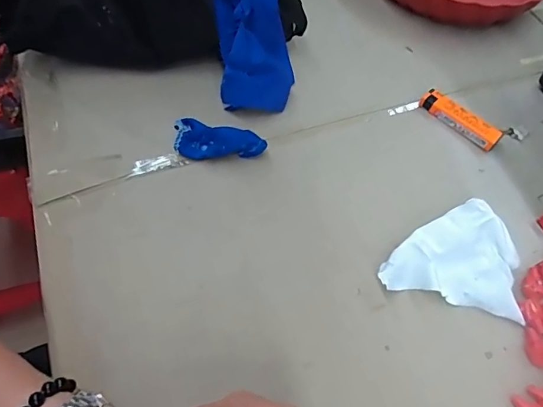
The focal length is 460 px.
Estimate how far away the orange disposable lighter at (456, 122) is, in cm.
44.3
